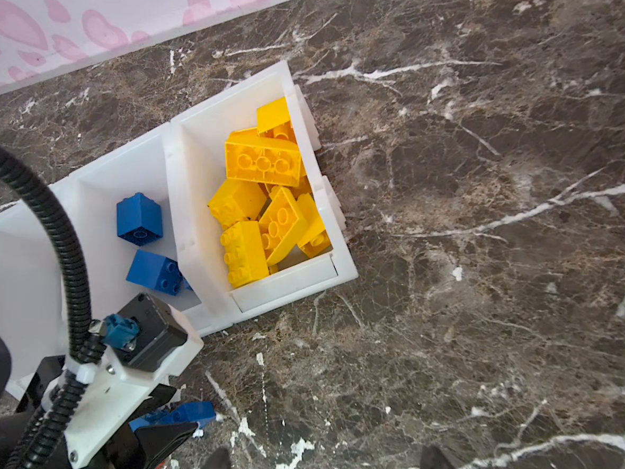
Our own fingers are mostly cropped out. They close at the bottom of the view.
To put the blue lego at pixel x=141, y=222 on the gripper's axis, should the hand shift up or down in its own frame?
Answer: Down.
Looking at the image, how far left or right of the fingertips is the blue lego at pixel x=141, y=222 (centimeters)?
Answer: 18.9cm left.
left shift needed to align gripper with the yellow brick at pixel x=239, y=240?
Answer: Yes.
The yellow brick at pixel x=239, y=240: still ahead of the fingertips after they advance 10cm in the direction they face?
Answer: Yes.
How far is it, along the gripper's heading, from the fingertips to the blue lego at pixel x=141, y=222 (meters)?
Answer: Roughly 0.283m.
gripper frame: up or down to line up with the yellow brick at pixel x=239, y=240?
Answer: Down.
